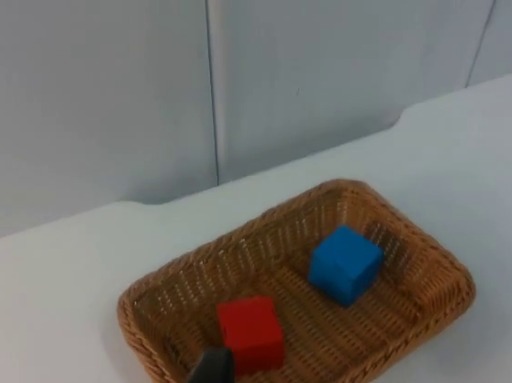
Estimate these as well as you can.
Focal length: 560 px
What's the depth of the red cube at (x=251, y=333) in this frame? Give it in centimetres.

Approximately 48.6 cm.

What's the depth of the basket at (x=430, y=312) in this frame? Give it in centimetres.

Approximately 53.7 cm.

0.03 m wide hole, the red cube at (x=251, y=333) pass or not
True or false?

false

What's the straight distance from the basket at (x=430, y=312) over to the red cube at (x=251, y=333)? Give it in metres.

Roughly 0.178 m.

